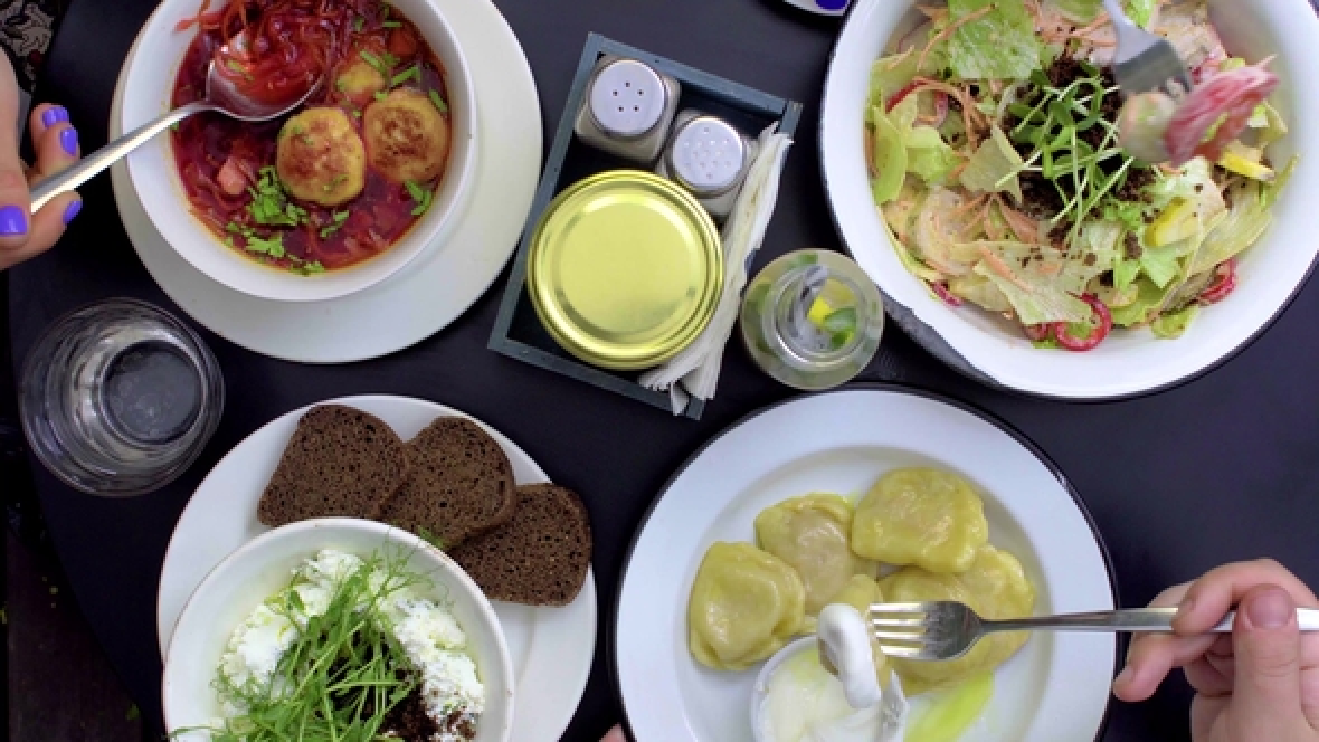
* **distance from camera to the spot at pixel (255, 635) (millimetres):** 559
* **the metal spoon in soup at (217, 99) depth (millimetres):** 567
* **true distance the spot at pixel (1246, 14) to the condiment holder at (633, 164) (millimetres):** 281
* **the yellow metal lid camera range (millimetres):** 557
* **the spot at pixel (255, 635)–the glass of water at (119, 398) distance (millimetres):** 150
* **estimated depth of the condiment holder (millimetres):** 597
